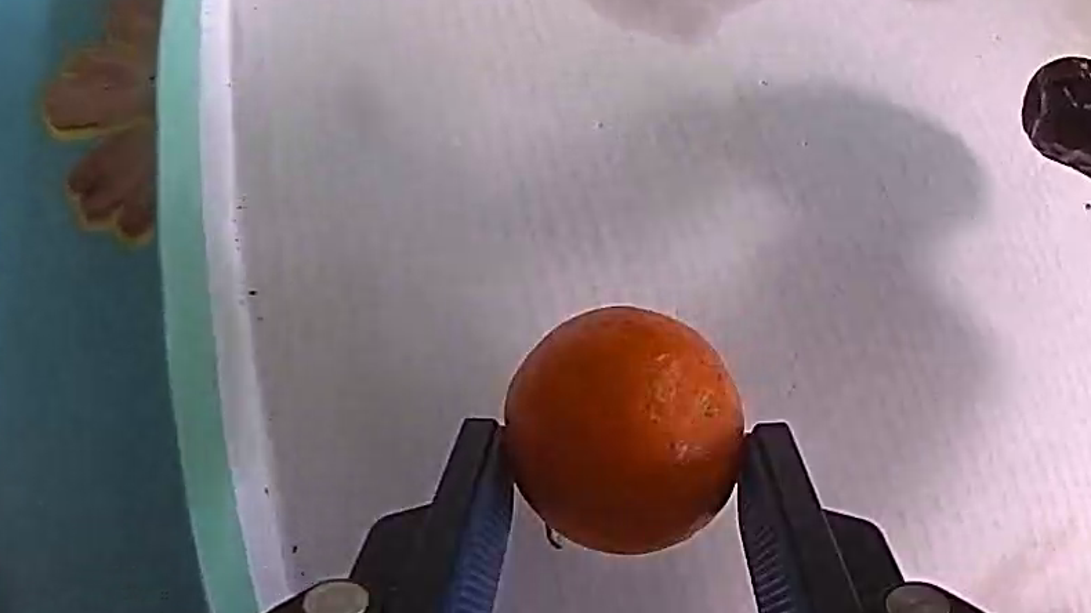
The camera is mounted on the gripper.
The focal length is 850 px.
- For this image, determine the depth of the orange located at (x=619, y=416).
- 10.3 cm
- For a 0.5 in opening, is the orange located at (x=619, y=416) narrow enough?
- no
